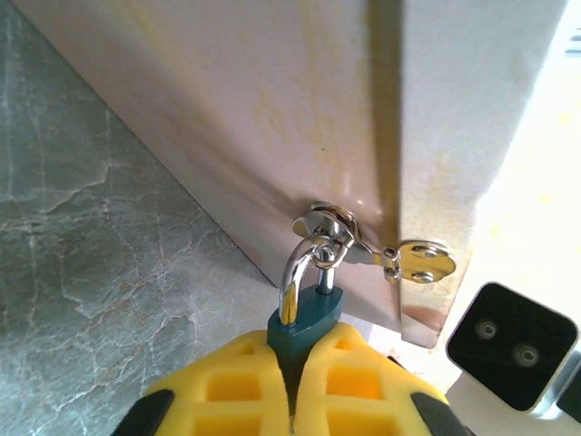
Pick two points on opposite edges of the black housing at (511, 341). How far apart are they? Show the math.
Actual size ≈ 4.0 cm
Opposite edges: (484, 384), (535, 304)
Size in pixels = √((535 − 484)² + (384 − 304)²) = 95 px
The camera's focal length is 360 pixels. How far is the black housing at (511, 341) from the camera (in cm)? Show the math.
Depth = focal length × actual size / size in pixels = 360 × 4.0 / 95 = 15.2 cm
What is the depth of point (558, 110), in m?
0.612
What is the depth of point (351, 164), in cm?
5.9
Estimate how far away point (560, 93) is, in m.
0.615
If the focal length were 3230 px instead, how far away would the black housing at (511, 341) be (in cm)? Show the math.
Depth = focal length × actual size / size in pixels = 3230 × 4.0 / 95 = 136.0 cm
